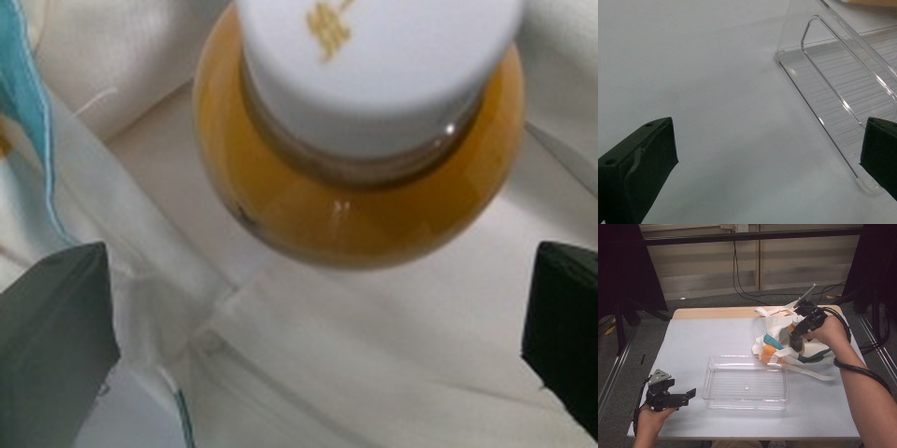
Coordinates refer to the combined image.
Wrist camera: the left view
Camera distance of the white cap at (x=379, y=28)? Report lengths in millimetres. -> About 55 mm.
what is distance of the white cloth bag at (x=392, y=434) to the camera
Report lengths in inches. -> About 6.8 in.
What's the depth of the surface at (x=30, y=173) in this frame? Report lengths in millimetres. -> About 146 mm.
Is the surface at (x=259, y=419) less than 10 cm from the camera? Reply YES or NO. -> NO.
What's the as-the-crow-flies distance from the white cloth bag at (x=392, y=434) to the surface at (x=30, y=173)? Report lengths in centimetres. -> About 13.6 cm.
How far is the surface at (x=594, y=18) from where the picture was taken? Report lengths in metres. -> About 0.133 m.
